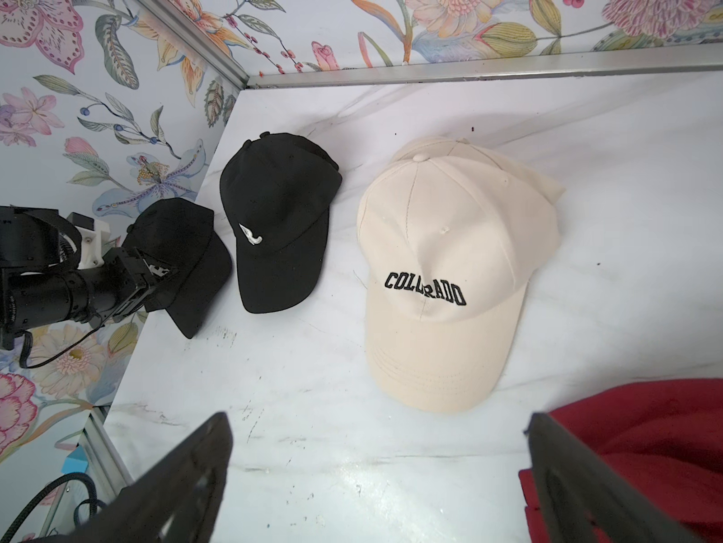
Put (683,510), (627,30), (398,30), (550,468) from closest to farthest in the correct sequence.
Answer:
(550,468) < (683,510) < (627,30) < (398,30)

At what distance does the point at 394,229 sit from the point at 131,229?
504 mm

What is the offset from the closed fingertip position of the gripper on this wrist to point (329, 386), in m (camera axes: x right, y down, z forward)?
(-0.045, 0.085, 0.287)

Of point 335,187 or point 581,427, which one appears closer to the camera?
point 581,427

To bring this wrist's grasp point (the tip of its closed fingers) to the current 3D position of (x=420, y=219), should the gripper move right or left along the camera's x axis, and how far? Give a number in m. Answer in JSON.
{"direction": "right", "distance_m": 0.043}

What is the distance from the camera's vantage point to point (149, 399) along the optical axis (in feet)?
1.89

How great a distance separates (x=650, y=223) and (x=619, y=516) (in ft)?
0.94

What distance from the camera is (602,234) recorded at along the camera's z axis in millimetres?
266

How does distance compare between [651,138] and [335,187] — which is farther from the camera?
[335,187]

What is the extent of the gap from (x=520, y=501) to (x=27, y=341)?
0.76m

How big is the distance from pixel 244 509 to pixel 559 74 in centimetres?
62.9

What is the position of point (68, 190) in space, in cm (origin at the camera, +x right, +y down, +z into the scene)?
(-50.9, -13.2, 55.2)

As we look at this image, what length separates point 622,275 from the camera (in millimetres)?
253

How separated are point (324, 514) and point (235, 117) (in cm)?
67.0

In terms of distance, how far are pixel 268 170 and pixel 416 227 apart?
8.74 inches

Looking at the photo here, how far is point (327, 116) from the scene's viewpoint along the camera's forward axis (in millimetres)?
497

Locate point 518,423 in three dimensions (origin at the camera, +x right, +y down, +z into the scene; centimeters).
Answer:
(14.2, 12.8, 27.2)

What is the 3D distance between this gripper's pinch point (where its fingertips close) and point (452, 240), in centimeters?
17.9

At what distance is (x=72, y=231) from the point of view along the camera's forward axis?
382 millimetres

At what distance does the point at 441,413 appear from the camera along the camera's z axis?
12.14 inches

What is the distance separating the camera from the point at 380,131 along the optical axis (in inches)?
17.02

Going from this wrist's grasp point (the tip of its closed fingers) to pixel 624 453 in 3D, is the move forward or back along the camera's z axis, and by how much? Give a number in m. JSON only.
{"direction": "forward", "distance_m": 0.085}

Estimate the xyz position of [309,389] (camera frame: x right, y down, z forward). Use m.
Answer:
(-0.065, 0.140, 0.399)

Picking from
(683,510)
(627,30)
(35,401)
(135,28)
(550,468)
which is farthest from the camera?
(35,401)

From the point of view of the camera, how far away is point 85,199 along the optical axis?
57.4cm

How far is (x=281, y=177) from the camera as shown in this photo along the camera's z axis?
37.9cm

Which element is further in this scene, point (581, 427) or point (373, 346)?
point (373, 346)
